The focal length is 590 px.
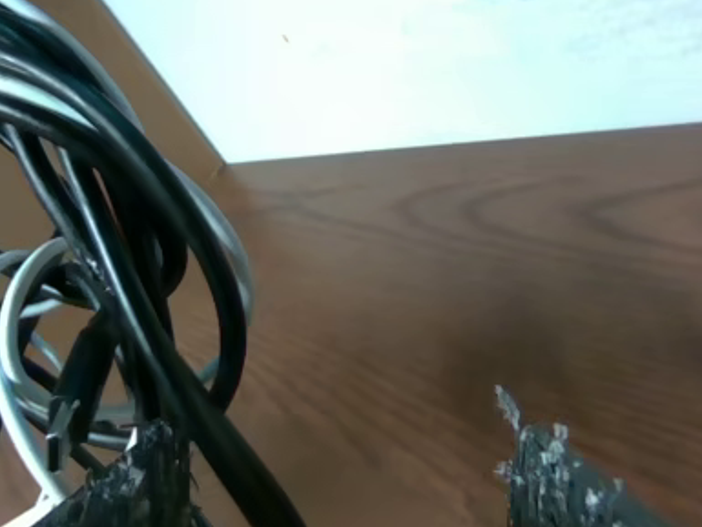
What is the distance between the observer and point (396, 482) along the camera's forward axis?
1.189ft

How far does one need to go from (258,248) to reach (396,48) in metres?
0.276

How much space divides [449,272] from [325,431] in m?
0.163

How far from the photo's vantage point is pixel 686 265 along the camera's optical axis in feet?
1.225

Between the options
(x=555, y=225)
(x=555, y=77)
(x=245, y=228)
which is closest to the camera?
(x=555, y=225)

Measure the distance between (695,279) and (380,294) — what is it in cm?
24.0

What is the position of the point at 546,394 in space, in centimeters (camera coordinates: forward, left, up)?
(35.4, -11.6, -7.8)

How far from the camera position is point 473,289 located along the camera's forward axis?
45.8cm

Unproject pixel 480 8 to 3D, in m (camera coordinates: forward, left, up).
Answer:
(0.509, -0.110, 0.217)

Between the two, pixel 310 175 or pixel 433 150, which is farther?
pixel 310 175

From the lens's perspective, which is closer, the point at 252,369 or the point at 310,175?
the point at 252,369

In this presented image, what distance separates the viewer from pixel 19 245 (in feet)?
2.751

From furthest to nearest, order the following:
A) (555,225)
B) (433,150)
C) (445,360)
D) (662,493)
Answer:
(433,150), (555,225), (445,360), (662,493)

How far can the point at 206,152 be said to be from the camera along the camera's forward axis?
1007mm

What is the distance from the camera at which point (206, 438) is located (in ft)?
0.346

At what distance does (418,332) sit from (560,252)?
120 millimetres

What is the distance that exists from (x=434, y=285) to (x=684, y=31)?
0.833 feet

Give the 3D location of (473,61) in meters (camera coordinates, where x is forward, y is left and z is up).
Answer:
(0.556, -0.113, 0.188)

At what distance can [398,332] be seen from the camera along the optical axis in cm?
46.6

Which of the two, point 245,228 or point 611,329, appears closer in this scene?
point 611,329

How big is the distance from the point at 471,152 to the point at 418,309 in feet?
0.721

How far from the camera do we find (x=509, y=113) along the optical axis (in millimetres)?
574

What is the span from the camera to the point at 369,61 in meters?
0.639
